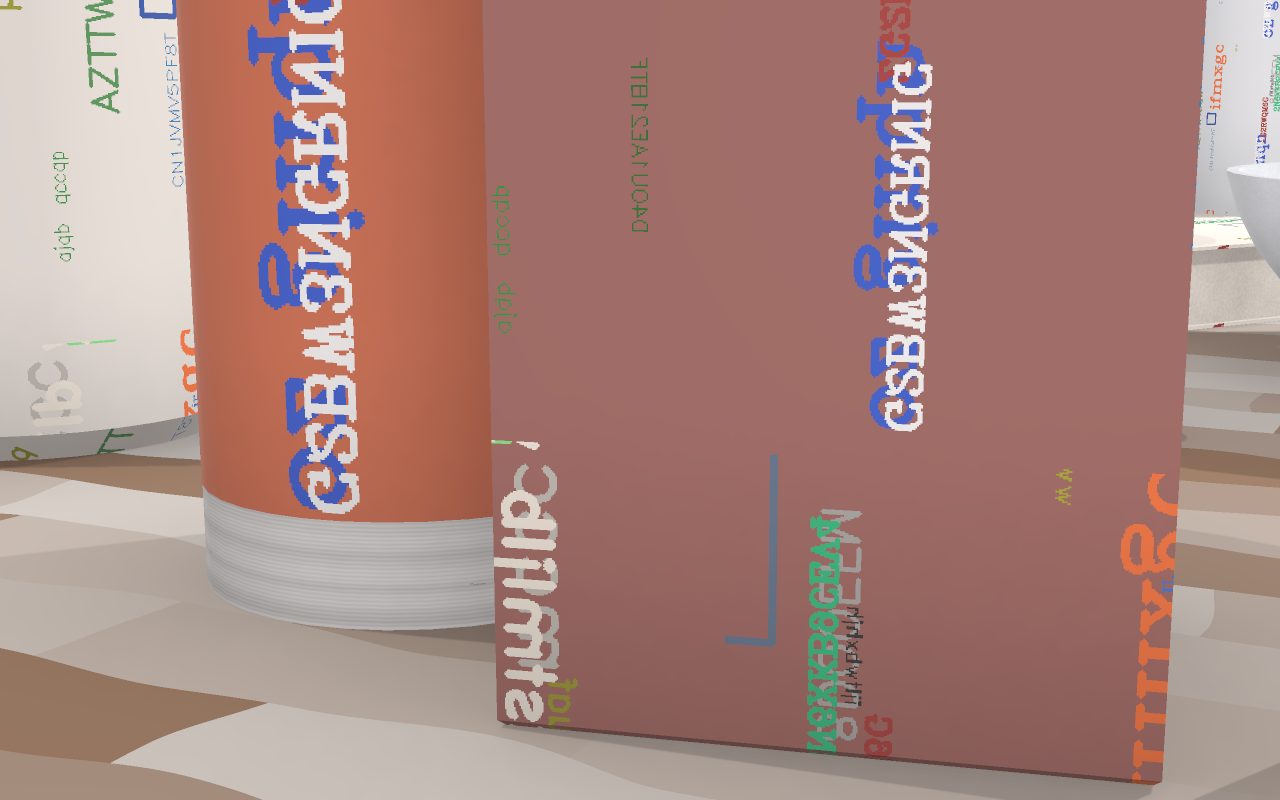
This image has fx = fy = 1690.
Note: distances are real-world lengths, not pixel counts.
A straight line from point (1254,134) to point (545,647) would be 19.2 inches long.
From the lens, point (1254,134) is about 23.7 inches away.
Along the camera's viewing axis, point (480,20) is 8.5 inches out.
Comparing point (886,719) with point (351,180), the nearer to the camera is point (886,719).
The camera sees point (1233,156) at a depth of 24.0 inches.
